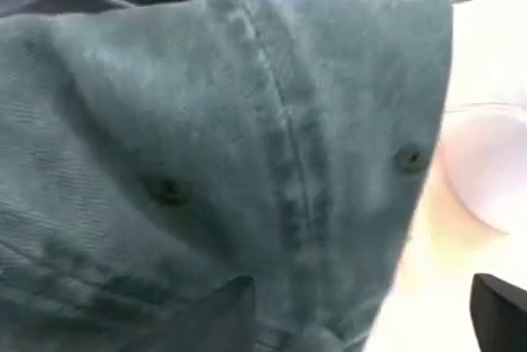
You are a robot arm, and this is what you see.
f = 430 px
- the soft grey-green denim cap at (157, 176) lateral position vs fingertips (metres): left 0.05
- EE-frame vertical error the soft grey-green denim cap at (157, 176) (metres): up 0.03
- the soft grey-green denim cap at (157, 176) range from camera (metres): 0.09
